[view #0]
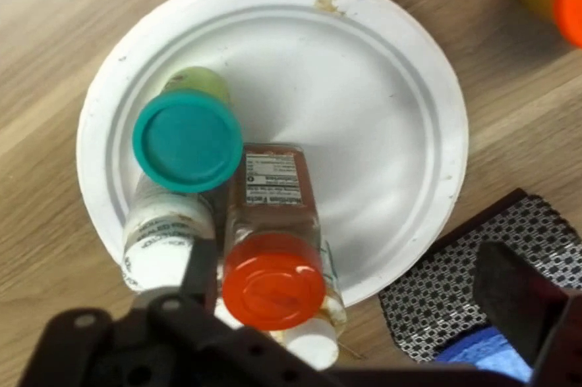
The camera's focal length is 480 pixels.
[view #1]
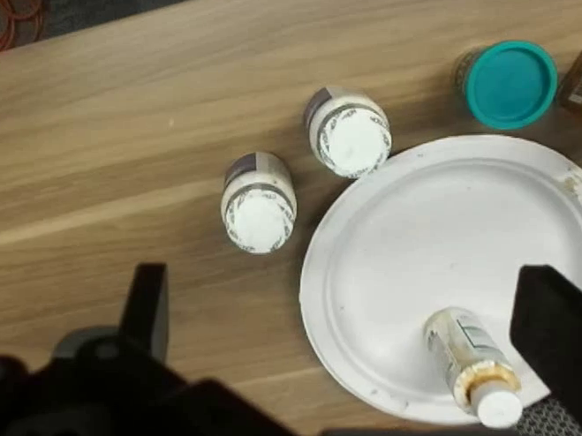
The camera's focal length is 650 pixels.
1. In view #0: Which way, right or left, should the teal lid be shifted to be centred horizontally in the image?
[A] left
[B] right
B
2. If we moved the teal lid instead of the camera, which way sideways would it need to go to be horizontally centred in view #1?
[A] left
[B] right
A
